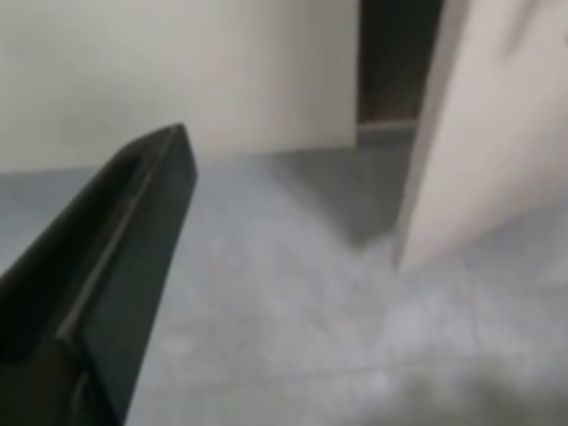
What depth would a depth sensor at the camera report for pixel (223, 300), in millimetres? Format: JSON {"value_mm": 869}
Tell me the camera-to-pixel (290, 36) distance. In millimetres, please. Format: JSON {"value_mm": 565}
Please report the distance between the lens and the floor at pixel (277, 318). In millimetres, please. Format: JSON {"value_mm": 857}
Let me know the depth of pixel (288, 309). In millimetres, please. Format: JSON {"value_mm": 858}
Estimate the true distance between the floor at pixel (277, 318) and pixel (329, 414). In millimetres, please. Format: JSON {"value_mm": 126}
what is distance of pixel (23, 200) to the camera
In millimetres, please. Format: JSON {"value_mm": 922}
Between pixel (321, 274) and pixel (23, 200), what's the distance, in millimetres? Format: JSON {"value_mm": 374}
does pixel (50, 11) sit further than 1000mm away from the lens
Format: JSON {"value": false}
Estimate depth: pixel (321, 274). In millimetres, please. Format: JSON {"value_mm": 866}
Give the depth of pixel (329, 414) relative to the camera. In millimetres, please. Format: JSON {"value_mm": 817}
